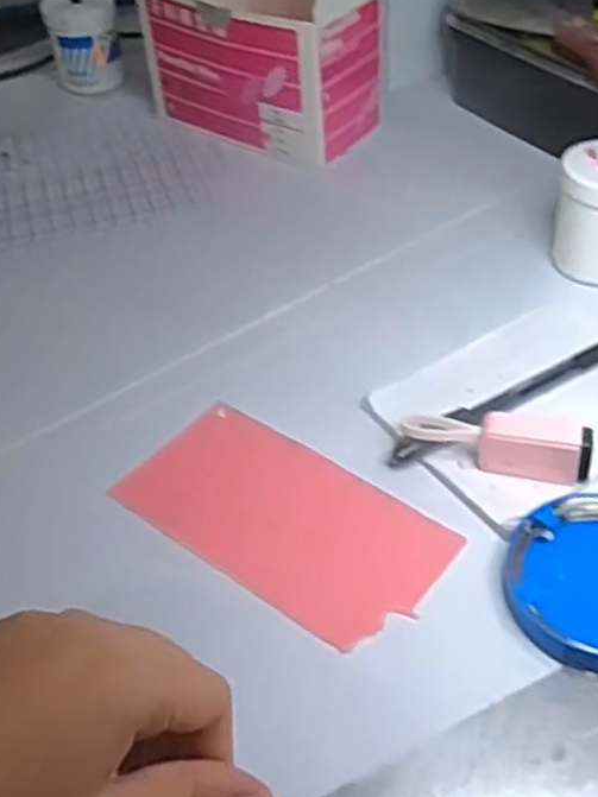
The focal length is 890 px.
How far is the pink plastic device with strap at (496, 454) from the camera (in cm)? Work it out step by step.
Endpoints: (399, 427), (592, 456)
True span ≈ 8.8 cm
Span in pixels = √((592 − 399)² + (456 − 427)²) = 195 px
Depth = focal length × true span / span in pixels = 890 × 8.8 / 195 = 40.2 cm
